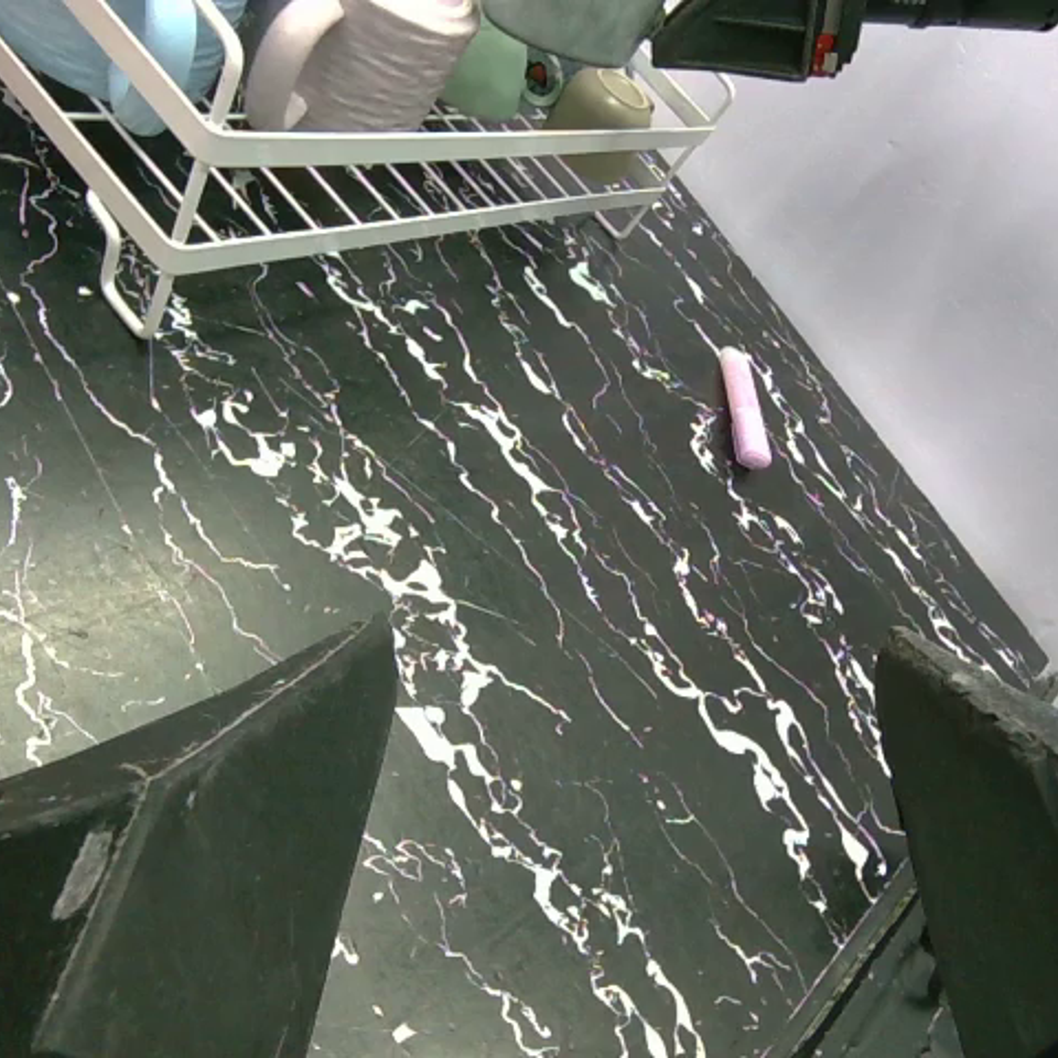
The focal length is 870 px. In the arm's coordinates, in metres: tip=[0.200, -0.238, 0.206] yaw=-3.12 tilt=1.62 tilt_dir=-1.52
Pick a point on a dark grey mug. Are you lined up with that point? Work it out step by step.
Dark grey mug: at (591, 31)
Going straight down, the gripper lands at: (266, 945)
Error right in the image ~ -0.014 m (measured parallel to the ground, though from here the point appears right of the landing spot)
Error up in the image ~ 0.359 m
Image right, in the arm's axes = (cos(yaw), sin(yaw)) = (cos(-3.12), sin(-3.12)) = (-1.000, -0.022)
Image up, in the arm's axes = (-sin(yaw), cos(yaw)) = (0.022, -1.000)
Move = error right * image right + error up * image up = -0.014 * (-1.000, -0.022) + 0.359 * (0.022, -1.000) = (0.022, -0.359) m
Target = tip + move = (0.200, -0.238) + (0.022, -0.359) = (0.222, -0.597) m
Length of the move = sqrt(0.022**2 + (-0.359)**2) = 0.360 m
Lined up (within 0.02 m)? 0.360 >= 0.02, so no
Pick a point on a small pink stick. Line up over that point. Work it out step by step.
Small pink stick: at (752, 441)
Going straight down, the gripper lands at: (266, 945)
Error right in the image ~ 0.213 m
Error up in the image ~ 0.359 m
Image right, in the arm's axes = (cos(yaw), sin(yaw)) = (cos(-3.12), sin(-3.12)) = (-1.000, -0.022)
Image up, in the arm's axes = (-sin(yaw), cos(yaw)) = (0.022, -1.000)
Move = error right * image right + error up * image up = 0.213 * (-1.000, -0.022) + 0.359 * (0.022, -1.000) = (-0.205, -0.364) m
Target = tip + move = (0.200, -0.238) + (-0.205, -0.364) = (-0.005, -0.602) m
Length of the move = sqrt((-0.205)**2 + (-0.364)**2) = 0.418 m
Lined up already (within 0.02 m)? 0.418 >= 0.02, so no
